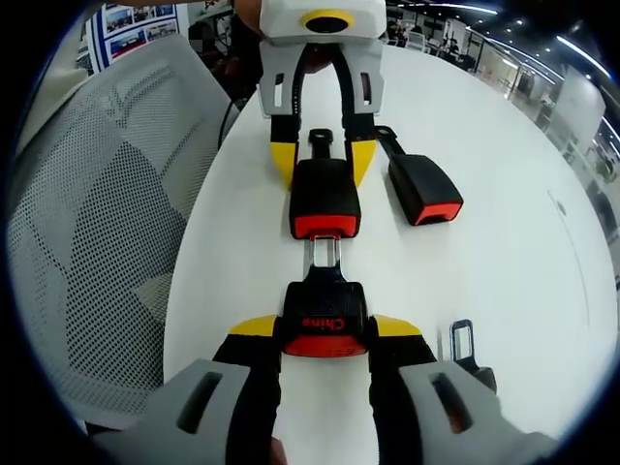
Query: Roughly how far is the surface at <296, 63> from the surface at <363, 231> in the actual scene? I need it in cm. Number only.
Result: 14.2
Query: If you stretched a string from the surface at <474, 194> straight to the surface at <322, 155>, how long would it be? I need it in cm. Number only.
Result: 19.3
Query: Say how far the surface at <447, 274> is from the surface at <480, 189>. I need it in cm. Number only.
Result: 15.1
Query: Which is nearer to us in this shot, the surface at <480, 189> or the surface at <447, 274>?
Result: surface at <447, 274>
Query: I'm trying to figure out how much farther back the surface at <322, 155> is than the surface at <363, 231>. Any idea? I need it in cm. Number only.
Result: 3.7
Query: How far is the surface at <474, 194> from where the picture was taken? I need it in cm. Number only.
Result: 19.6
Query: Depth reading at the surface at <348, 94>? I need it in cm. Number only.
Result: 13.4
